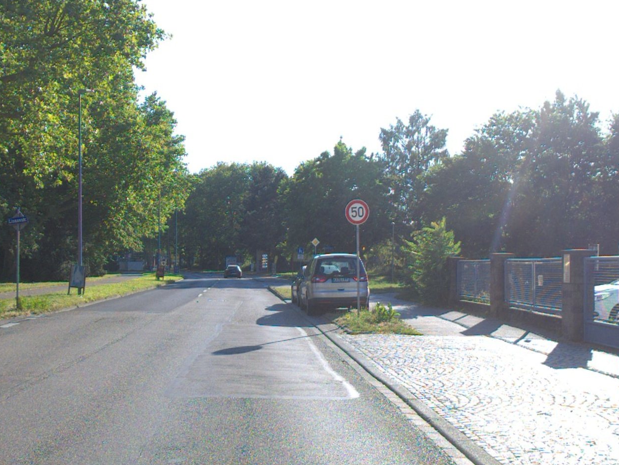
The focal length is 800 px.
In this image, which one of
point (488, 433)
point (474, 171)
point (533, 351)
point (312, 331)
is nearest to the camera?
point (488, 433)

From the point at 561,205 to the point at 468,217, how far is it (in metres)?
6.25

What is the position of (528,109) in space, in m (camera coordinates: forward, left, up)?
(54.76, -14.59, 7.83)

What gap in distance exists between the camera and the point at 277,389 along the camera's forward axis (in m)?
9.32

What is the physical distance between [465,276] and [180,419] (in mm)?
17892

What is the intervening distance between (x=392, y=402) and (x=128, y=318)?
1287 cm

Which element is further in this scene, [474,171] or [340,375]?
[474,171]

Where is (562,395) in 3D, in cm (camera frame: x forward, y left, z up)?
(883, -274, -168)

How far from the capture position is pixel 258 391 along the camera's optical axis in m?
9.19

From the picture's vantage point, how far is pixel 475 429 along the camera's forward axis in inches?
288

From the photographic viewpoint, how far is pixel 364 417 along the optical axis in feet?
25.4

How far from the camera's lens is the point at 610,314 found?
14.2 m

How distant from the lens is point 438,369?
11.1m

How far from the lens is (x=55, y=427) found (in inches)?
275

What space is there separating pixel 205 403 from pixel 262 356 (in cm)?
404

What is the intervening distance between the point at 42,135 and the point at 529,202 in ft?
108

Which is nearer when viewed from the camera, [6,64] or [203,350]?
[203,350]

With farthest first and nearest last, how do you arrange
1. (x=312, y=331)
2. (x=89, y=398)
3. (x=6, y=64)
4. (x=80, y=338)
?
(x=6, y=64), (x=312, y=331), (x=80, y=338), (x=89, y=398)

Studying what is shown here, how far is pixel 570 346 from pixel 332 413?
7058 mm

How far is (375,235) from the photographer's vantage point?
78355 mm

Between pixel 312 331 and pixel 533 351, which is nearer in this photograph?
pixel 533 351

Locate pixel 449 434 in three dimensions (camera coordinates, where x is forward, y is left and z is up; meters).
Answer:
(7.09, -1.23, -1.69)

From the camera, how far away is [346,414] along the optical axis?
7930 mm
